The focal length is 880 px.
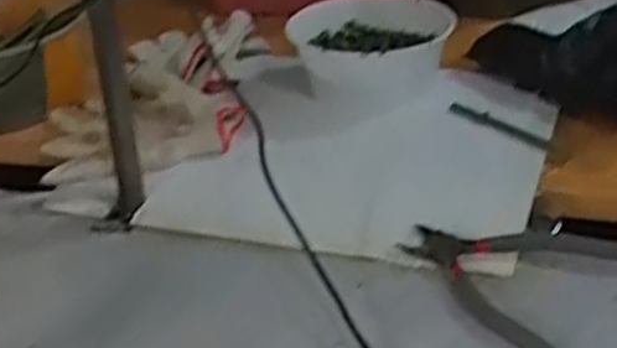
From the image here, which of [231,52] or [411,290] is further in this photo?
[231,52]

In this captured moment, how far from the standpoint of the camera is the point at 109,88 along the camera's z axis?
0.74 meters

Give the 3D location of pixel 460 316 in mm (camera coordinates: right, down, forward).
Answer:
(109, 102, 632)

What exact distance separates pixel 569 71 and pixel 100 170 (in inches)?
18.96

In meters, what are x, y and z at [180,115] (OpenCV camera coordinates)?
(-0.128, -0.058, 0.890)

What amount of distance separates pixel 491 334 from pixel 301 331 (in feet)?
0.45

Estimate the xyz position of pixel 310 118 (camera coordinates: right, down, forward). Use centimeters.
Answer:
(0.2, -5.5, 86.7)

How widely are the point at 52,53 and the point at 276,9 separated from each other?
1.200ft

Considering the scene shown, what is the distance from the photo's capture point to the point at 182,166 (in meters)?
0.83

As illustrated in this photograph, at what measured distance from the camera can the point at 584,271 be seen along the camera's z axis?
66.3cm

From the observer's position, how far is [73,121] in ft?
2.98

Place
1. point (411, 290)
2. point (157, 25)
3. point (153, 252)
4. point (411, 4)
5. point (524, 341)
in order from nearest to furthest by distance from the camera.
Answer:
1. point (524, 341)
2. point (411, 290)
3. point (153, 252)
4. point (411, 4)
5. point (157, 25)

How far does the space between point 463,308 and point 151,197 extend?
1.033 feet

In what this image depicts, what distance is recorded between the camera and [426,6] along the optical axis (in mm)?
977

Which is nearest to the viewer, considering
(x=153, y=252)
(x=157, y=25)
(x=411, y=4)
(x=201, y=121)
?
(x=153, y=252)

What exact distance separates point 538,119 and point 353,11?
25.4 centimetres

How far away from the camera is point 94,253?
0.78 m

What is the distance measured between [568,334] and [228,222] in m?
0.29

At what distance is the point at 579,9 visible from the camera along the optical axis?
95.2cm

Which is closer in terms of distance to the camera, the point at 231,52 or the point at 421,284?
the point at 421,284

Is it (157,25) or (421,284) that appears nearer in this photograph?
(421,284)

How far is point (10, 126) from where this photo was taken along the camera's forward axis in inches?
37.16

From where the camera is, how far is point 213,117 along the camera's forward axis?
0.88 metres
